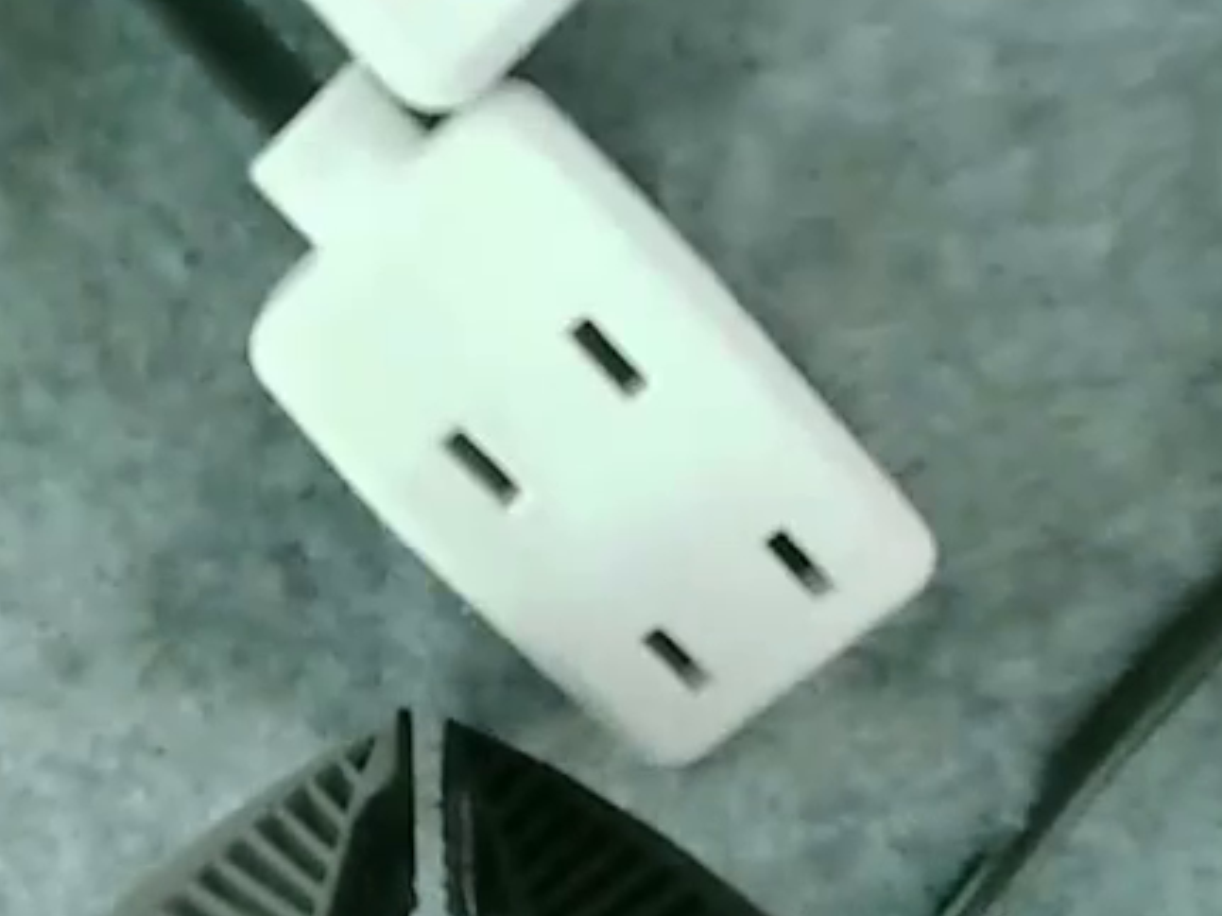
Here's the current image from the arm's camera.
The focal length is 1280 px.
how long is the separate outlet block @ column 506, row 350
=> I'd put the separate outlet block @ column 506, row 350 at 5.5 cm.
How wide must the gripper open to fit around the separate outlet block @ column 506, row 350?
=> Around 3.0 cm, I'd say.
